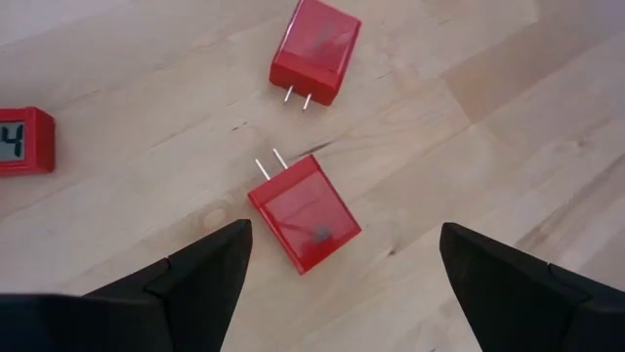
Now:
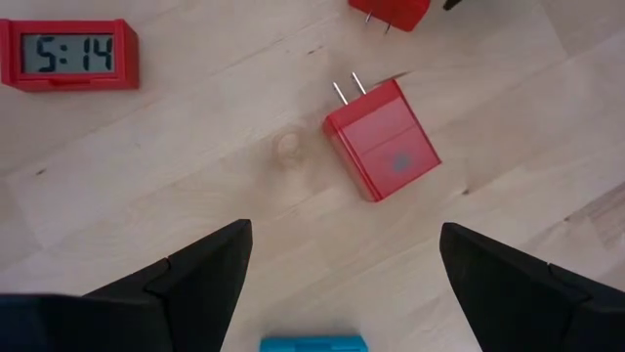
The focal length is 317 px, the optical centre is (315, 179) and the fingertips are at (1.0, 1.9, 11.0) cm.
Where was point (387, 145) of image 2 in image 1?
[308, 218]
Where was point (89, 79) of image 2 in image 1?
out of view
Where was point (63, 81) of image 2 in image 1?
out of view
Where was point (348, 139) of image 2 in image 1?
[271, 214]
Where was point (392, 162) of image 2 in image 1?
[313, 234]
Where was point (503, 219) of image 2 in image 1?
[428, 276]
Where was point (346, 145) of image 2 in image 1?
[268, 220]
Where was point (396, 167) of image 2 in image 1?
[318, 239]
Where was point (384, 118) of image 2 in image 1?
[303, 192]
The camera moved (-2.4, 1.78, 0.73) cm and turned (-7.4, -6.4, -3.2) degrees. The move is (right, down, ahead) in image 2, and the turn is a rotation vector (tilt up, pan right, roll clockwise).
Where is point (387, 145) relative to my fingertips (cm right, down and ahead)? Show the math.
Match in image 1: (308, 218)
Lens distortion: small
Without the rotation = (308, 218) rotated by (7.4, 6.4, 3.2) degrees = (342, 177)
Shift in x = 342 - 387 = -45 px
Pixels from centre = 342 - 315 = 27 px
Depth = (focal length * move right - pixels from centre * move ahead) / shift = (317 * (-2.4) - 27 * 0.73) / (-45) = (-760.8 - 19.71) / (-45) = -780.51 / (-45) = 17.3 cm
Right of the camera = (x - centre x) * depth / focal length = (387 - 315) * 17.3 / 317 = 3.9 cm
Down from the camera = (y - centre y) * depth / focal length = (145 - 179) * 17.3 / 317 = -1.9 cm
Offset = (right, down, depth) - fingertips = (3.9, -1.9, 17.3) - (1.0, 1.9, 11.0) = (2.9, -3.8, 6.3) cm
Between the fingers? no
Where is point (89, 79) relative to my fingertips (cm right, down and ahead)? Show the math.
Match in image 1: out of view, so can't triangulate
Depth by eye ≈ 17.1 cm
Right of the camera ≈ -12.4 cm
Down from the camera ≈ -5.4 cm
Offset = (right, down, depth) - fingertips = (-12.4, -5.4, 17.1) - (1.0, 1.9, 11.0) = (-13.4, -7.3, 6.1) cm
Between the fingers? no
